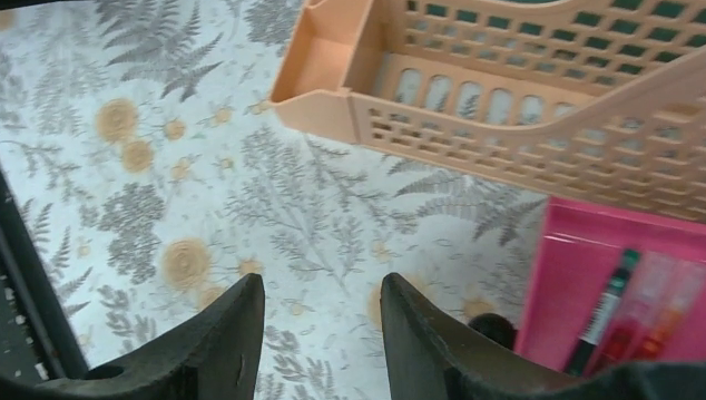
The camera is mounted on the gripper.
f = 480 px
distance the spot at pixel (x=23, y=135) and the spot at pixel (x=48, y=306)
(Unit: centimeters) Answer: 15.9 cm.
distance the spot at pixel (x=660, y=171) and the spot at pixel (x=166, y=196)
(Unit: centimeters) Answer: 34.4 cm.
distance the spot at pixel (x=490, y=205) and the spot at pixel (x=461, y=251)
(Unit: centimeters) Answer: 4.0 cm.
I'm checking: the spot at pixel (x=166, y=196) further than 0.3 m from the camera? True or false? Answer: True.
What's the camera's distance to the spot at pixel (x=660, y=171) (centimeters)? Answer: 27.5 cm.
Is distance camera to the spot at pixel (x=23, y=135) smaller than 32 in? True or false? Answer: True.
